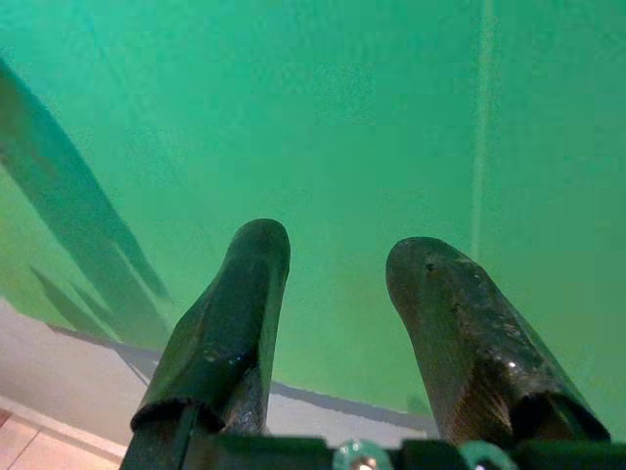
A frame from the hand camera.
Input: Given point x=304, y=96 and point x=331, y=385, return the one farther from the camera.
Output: point x=331, y=385
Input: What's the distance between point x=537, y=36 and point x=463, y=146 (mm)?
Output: 36
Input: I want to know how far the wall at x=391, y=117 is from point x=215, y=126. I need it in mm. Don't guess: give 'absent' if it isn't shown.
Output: 71
